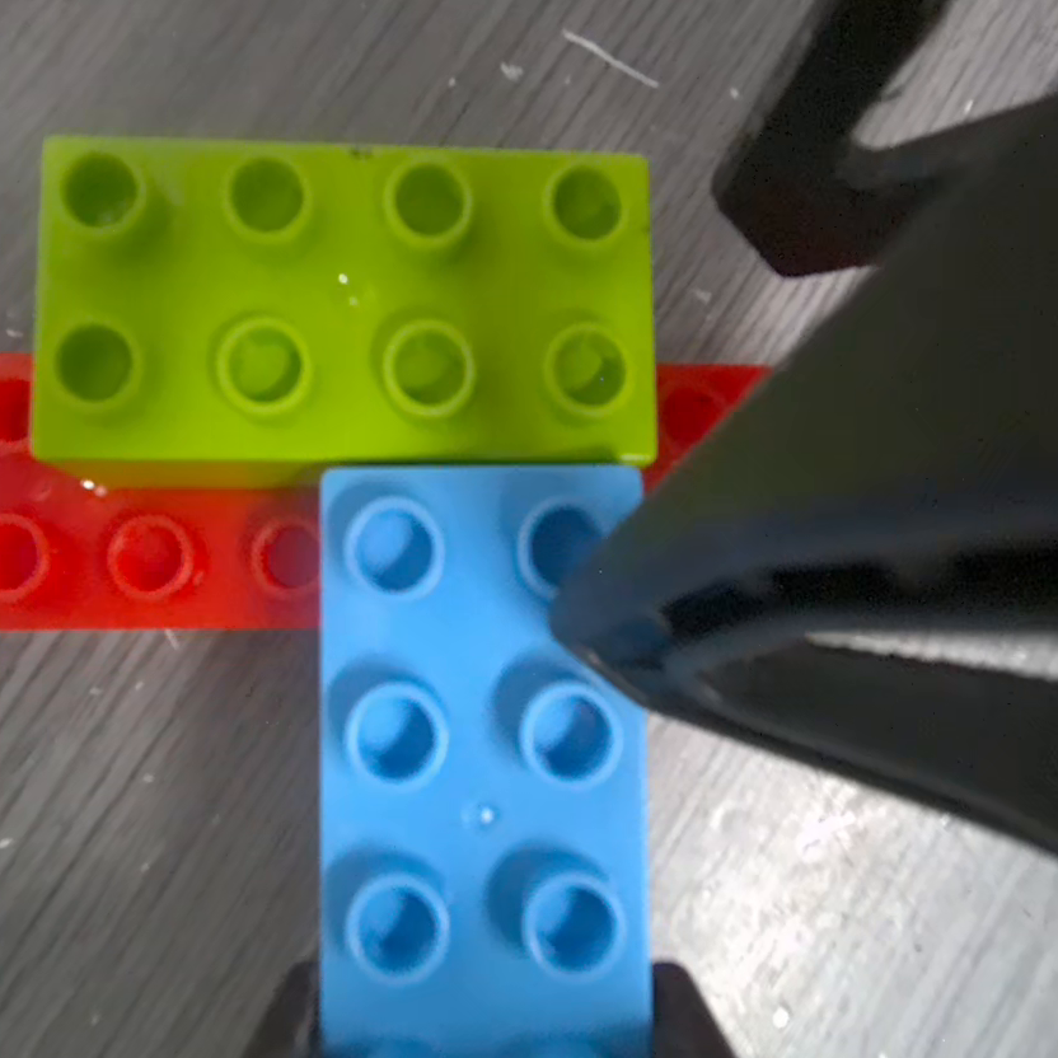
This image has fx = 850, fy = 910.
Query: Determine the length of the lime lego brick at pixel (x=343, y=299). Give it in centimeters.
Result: I'd put the lime lego brick at pixel (x=343, y=299) at 6.2 centimeters.
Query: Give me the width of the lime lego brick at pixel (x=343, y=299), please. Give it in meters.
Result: Somewhere near 0.030 meters.
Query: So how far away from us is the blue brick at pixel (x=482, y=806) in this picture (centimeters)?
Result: I'd say 8.1 centimeters.
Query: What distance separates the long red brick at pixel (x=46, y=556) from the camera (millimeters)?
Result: Close to 94 millimeters.
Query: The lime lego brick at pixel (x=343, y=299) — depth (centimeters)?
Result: Somewhere near 8.4 centimeters.
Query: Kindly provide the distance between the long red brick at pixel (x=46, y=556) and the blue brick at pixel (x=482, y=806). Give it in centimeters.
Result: It comes to 5.5 centimeters.
